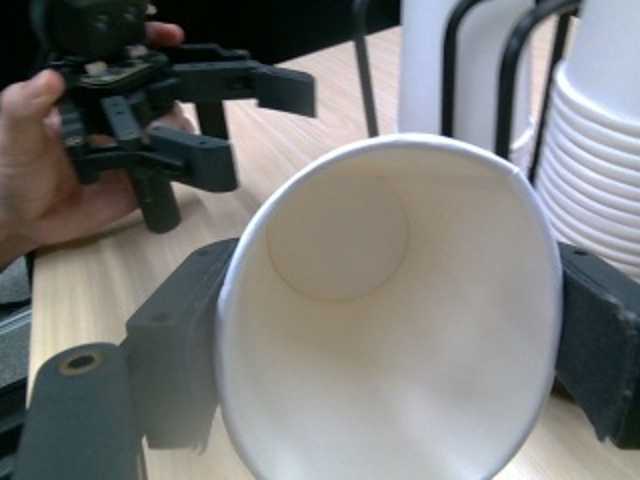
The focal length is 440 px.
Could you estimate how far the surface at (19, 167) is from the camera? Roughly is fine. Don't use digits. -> twenty-five centimetres
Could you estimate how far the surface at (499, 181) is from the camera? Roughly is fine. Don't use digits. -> seven centimetres
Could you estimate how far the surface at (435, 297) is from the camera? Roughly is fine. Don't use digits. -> eleven centimetres
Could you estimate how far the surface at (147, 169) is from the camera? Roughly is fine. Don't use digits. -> twenty centimetres
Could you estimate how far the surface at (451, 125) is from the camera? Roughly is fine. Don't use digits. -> nineteen centimetres
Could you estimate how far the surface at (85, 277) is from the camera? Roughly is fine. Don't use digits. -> twenty-eight centimetres
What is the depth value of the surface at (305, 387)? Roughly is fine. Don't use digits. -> ten centimetres
